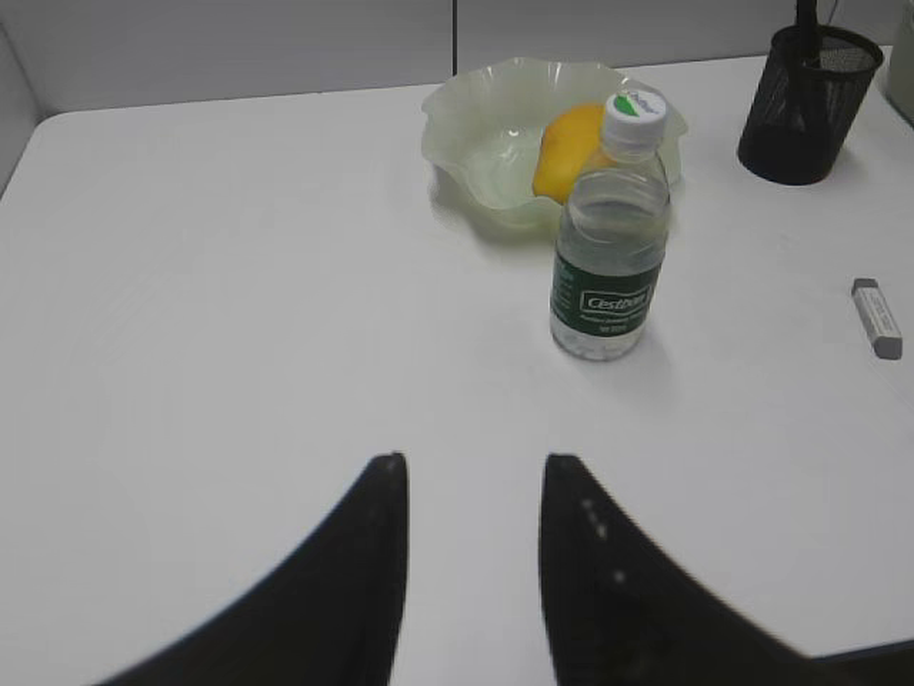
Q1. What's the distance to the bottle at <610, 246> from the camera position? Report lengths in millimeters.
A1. approximately 385 millimeters

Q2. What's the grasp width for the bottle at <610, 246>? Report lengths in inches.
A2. approximately 2.3 inches

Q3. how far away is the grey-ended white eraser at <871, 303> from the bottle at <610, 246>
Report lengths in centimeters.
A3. approximately 21.4 centimeters

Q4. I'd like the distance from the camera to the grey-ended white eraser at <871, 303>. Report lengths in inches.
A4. approximately 18.6 inches

